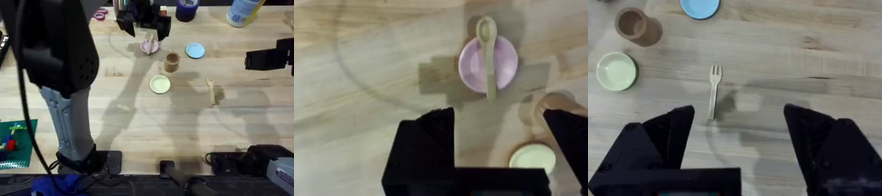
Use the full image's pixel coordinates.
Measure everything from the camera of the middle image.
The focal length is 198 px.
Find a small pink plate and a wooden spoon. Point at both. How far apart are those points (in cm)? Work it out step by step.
Small pink plate: pixel (472, 68), depth: about 27.0 cm
Wooden spoon: pixel (488, 54), depth: about 25.6 cm
Offset across the image: about 2.4 cm
Depth offset = 27.0 - 25.6 = 1.4 cm
Total distance = sqrt(offset across the image^2 + depth offset^2) = sqrt(2.4^2 + 1.4^2) = 2.8 cm
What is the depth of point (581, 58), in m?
0.281
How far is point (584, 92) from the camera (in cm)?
30.2
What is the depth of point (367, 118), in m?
0.294
